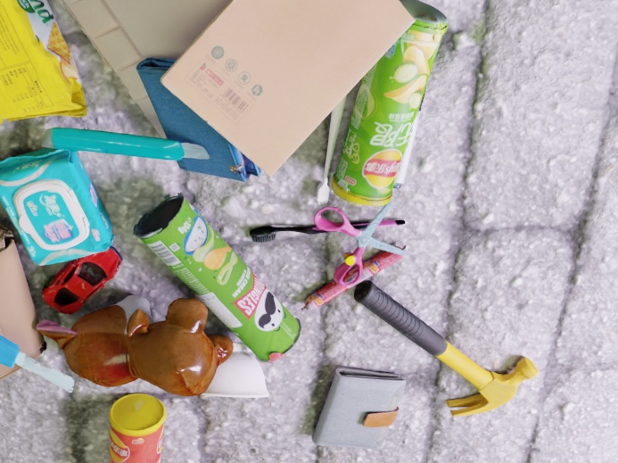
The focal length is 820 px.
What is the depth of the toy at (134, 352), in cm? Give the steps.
Edge pixels: (65, 358), (232, 342)
Physical span ≈ 19.6 cm
Apparent span = √((232 - 65)² + (358 - 342)²) = 168 px
Depth = focal length × physical span / apparent span = 820 × 19.6 / 168 = 95.7 cm
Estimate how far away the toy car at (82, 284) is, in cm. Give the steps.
Edge pixels: (51, 307), (114, 247)
Physical span ≈ 10.2 cm
Apparent span = √((114 - 51)² + (307 - 247)²) = 87 px
Depth = focal length × physical span / apparent span = 820 × 10.2 / 87 = 96.1 cm
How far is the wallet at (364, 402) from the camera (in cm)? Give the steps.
Edge pixels: (368, 369), (346, 446)
Physical span ≈ 11.1 cm
Apparent span = √((368 - 346)² + (446 - 369)²) = 80 px
Depth = focal length × physical span / apparent span = 820 × 11.1 / 80 = 113.8 cm
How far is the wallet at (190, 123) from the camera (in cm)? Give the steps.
Edge pixels: (145, 59), (240, 181)
Physical span ≈ 15.6 cm
Apparent span = √((240 - 145)² + (181 - 59)²) = 155 px
Depth = focal length × physical span / apparent span = 820 × 15.6 / 155 = 82.5 cm
